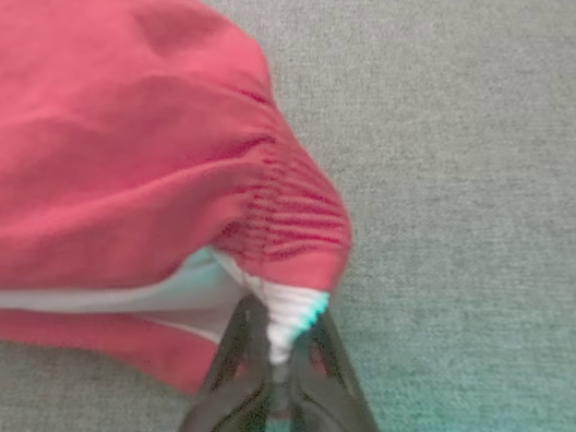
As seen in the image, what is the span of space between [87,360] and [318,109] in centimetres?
9.8

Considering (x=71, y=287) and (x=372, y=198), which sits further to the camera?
(x=372, y=198)

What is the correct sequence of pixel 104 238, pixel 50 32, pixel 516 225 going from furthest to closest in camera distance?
pixel 516 225, pixel 50 32, pixel 104 238

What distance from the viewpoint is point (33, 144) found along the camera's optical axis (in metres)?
0.091

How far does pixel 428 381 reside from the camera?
0.105 metres

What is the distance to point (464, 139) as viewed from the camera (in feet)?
0.503

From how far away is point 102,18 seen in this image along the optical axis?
0.107 meters

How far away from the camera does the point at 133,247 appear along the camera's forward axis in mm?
89

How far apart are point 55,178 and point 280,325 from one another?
0.046m

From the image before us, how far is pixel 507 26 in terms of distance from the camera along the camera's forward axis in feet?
0.647

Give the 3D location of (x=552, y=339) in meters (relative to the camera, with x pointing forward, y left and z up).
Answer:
(0.110, -0.054, -0.026)

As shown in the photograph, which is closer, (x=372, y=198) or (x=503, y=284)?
(x=503, y=284)

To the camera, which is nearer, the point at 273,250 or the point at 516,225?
the point at 273,250

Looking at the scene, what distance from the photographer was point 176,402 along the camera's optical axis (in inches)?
4.13

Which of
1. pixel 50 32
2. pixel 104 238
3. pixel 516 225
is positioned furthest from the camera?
pixel 516 225

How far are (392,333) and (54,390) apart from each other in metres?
0.072

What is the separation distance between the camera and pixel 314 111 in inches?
6.53

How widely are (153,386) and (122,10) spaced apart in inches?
2.95

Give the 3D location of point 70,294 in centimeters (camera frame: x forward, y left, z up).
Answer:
(9.4, 3.9, -1.4)

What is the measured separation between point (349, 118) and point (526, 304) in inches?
2.94

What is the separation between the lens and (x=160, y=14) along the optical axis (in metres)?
0.109

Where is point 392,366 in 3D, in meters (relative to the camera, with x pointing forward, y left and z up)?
(0.107, -0.021, -0.031)
